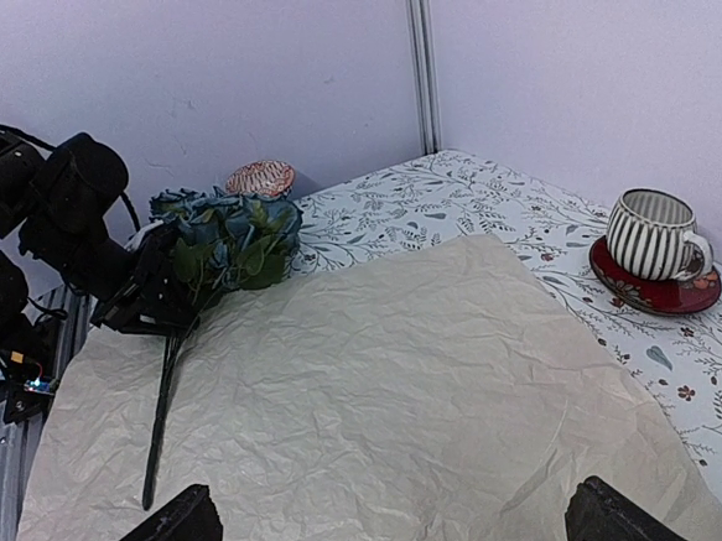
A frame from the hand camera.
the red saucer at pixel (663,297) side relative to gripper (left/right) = right
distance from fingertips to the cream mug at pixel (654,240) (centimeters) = 38
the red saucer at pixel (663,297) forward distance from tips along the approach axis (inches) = 11
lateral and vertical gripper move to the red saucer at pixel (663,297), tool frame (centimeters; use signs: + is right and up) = [28, -7]
